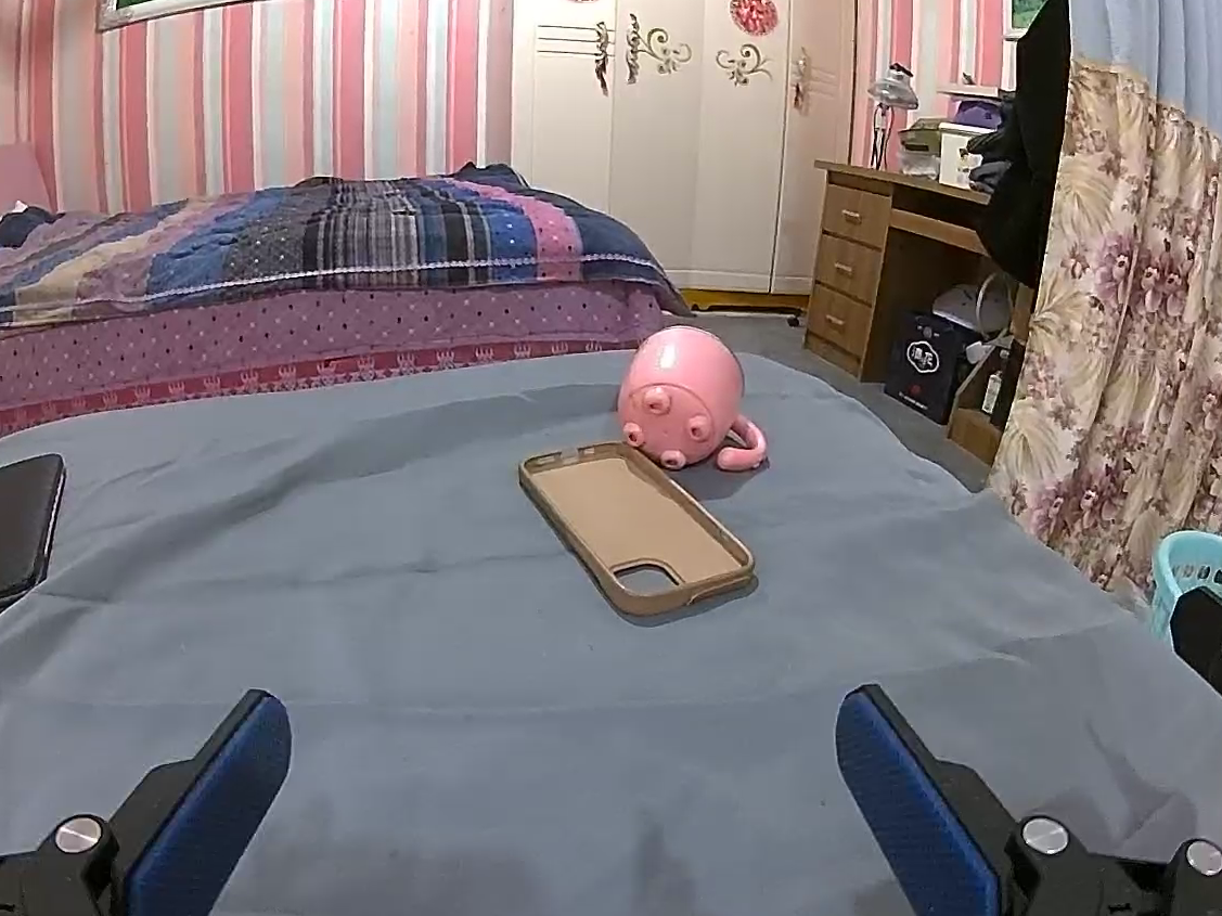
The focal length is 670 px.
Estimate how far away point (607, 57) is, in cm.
215.6
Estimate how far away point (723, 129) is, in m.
2.40
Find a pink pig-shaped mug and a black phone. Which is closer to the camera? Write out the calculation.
Pink pig-shaped mug: at (682, 384), depth ≈ 38.4 cm
Black phone: at (2, 536), depth ≈ 28.5 cm
Comparison: 28.5 < 38.4
Closer: black phone
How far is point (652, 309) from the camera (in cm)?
125.5
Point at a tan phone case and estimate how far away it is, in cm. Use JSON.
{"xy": [611, 501], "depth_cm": 36.8}
